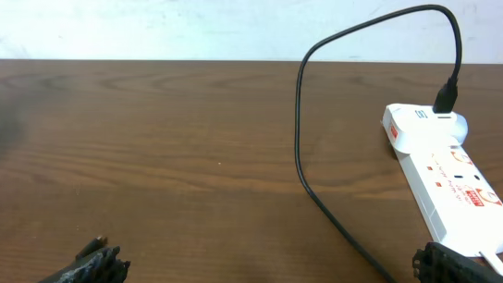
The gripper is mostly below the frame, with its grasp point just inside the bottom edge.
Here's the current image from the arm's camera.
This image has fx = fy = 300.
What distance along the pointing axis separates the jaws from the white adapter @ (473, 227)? 4.8 inches.
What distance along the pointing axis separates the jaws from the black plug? 8.7 inches.
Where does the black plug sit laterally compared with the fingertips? 7.0 inches right.
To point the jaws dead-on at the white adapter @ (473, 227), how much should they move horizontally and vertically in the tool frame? 6.5 inches right, then 2.7 inches down.
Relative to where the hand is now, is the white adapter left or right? Right.
